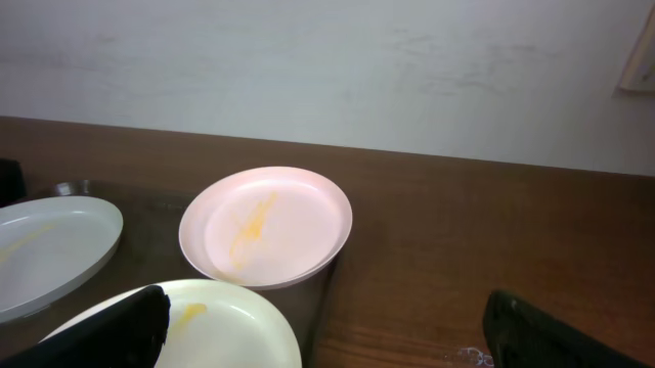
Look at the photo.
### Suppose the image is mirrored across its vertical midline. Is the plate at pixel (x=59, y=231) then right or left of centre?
right

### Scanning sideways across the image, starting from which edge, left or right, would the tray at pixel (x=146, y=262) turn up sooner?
left

